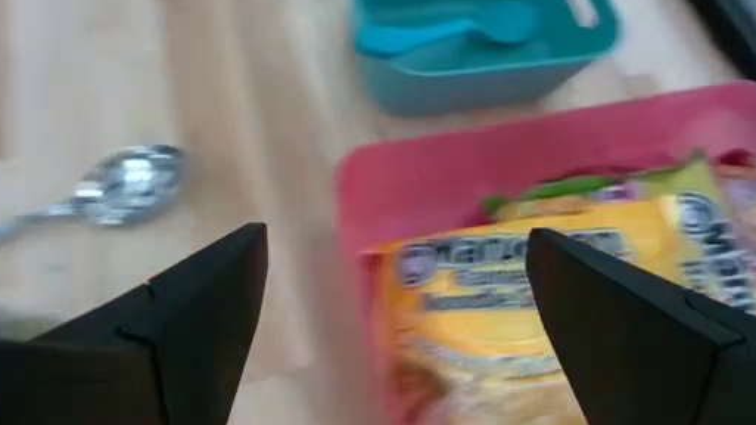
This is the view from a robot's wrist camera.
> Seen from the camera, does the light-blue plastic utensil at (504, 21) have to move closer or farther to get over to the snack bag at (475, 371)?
closer
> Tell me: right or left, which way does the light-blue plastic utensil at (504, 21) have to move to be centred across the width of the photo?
left
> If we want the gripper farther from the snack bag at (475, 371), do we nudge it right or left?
left
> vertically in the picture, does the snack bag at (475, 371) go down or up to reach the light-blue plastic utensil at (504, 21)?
up
